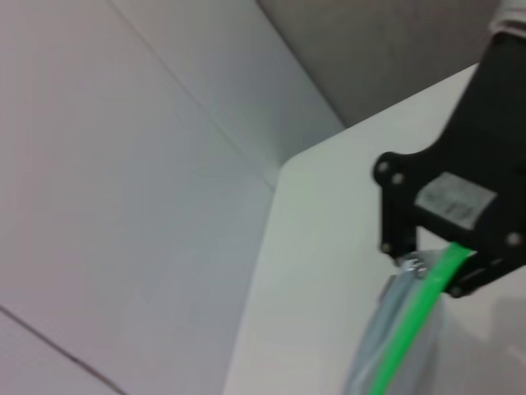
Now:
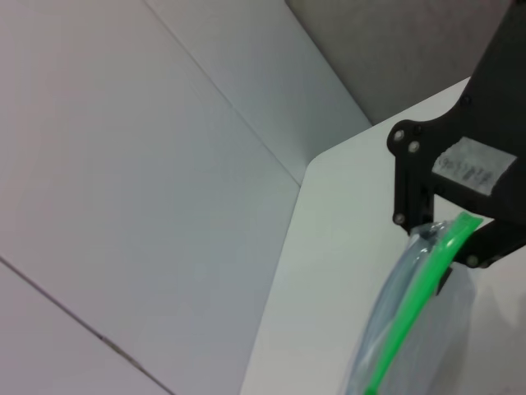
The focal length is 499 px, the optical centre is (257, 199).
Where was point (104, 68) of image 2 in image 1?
[71, 75]
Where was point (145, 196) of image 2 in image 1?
[117, 208]
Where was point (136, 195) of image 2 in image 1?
[107, 208]
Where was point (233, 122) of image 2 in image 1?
[205, 126]
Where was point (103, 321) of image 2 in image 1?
[77, 342]
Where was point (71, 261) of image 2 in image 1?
[41, 282]
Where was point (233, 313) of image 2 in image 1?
[209, 324]
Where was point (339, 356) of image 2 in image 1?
[318, 369]
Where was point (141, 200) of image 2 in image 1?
[113, 213]
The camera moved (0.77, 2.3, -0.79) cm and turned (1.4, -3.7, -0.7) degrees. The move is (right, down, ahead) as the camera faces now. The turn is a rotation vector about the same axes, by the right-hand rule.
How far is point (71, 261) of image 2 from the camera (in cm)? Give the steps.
Match in image 1: (41, 282)
Lens distortion: small
With the camera's turn undone = (41, 282) rotated by (-1.4, 3.7, 0.7) degrees = (76, 290)
Parallax in y = 290 - 261 = 29 px
Pixels from centre = 290 - 199 = 91 px
Depth = (focal length × move down - pixels from centre × move ahead) / parallax = (499 × 2.3 - 91 × (-0.79)) / 29 = (1147.7 - (-71.89)) / 29 = 1219.59 / 29 = 42.1 cm
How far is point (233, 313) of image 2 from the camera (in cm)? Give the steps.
Match in image 1: (209, 324)
Lens distortion: small
With the camera's turn undone = (209, 324) rotated by (-1.4, 3.7, 0.7) degrees = (240, 336)
Parallax in y = 336 - 313 = 23 px
Pixels from centre = 336 - 199 = 137 px
Depth = (focal length × move down - pixels from centre × move ahead) / parallax = (499 × 2.3 - 137 × (-0.79)) / 23 = (1147.7 - (-108.23)) / 23 = 1255.93 / 23 = 54.6 cm
